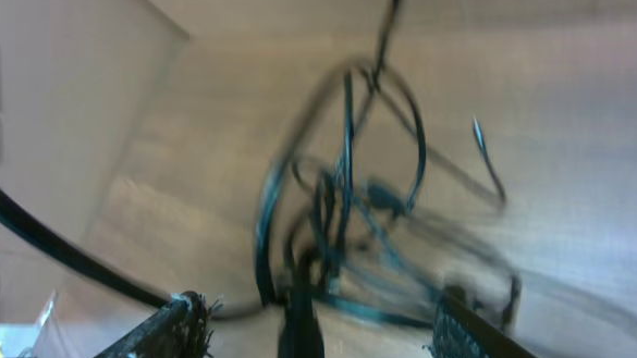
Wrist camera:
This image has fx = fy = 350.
The distance from the camera to the surface at (363,287) is 436 mm.
The distance between the lens and the surface at (243,257) is 556 mm.
The surface at (407,286) and the surface at (510,32) are 349 mm apart.
